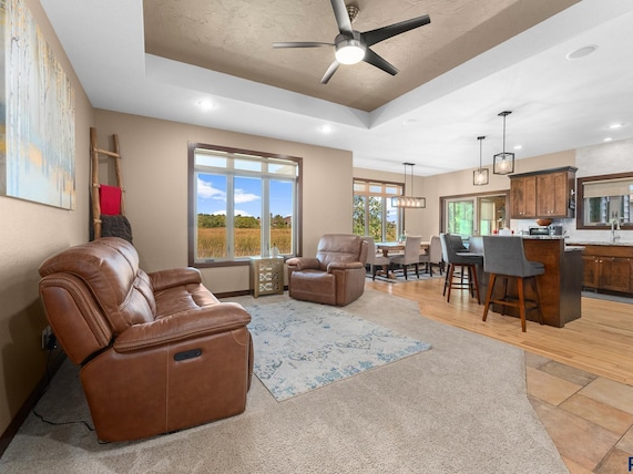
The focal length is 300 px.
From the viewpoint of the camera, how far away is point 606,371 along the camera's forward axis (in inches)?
90.5

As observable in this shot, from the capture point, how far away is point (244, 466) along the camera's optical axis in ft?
4.60

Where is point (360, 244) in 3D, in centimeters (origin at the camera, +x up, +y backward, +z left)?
(-12, -474, -72)

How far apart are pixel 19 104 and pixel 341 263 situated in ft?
12.1

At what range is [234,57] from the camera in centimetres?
330

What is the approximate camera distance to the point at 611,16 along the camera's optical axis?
2.16 metres

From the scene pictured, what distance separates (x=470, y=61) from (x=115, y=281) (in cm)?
383

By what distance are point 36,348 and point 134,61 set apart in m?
2.55

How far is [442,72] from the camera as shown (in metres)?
3.55

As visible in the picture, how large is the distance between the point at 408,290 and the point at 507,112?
311cm

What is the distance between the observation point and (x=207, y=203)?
4766 mm

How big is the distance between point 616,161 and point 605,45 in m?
3.96

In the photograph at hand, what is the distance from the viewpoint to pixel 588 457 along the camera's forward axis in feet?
4.71

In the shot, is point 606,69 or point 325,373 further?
point 606,69

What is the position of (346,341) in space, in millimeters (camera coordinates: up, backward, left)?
(-1032, -2918, -300)

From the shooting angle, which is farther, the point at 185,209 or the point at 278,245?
the point at 278,245

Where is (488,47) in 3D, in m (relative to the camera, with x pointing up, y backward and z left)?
(1.95, -3.00, -1.76)

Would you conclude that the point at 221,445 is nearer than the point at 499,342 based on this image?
Yes

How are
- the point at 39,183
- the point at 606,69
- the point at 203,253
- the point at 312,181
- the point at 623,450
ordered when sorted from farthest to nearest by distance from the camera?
1. the point at 312,181
2. the point at 203,253
3. the point at 606,69
4. the point at 39,183
5. the point at 623,450

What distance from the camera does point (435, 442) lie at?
1.55m

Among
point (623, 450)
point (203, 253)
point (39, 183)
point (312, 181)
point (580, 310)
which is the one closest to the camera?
point (623, 450)

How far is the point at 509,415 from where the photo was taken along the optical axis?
5.75 feet

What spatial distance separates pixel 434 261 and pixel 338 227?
2629 mm
